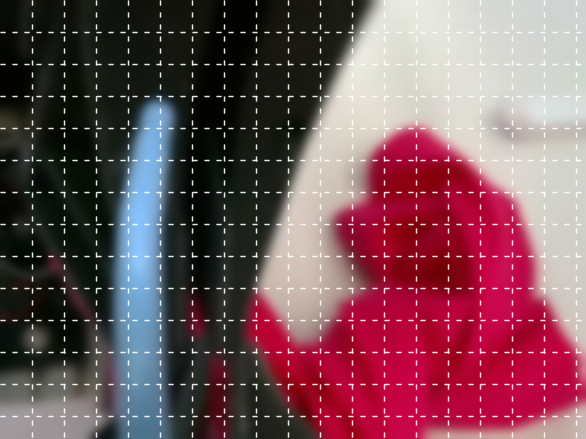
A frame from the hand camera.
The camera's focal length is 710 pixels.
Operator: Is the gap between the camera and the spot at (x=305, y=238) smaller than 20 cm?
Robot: No.
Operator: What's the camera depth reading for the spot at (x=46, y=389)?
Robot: Roughly 46.9 cm.
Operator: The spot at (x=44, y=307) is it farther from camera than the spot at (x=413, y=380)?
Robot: Yes.
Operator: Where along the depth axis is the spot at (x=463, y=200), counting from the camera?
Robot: Roughly 45.5 cm.
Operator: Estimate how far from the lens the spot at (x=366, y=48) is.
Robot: Roughly 65.2 cm.
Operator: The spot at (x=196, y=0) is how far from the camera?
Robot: Roughly 12.0 cm.
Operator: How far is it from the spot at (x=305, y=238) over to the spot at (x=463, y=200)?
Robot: Roughly 12.9 cm.
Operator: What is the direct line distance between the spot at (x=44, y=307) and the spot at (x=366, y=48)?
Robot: Roughly 36.0 cm.
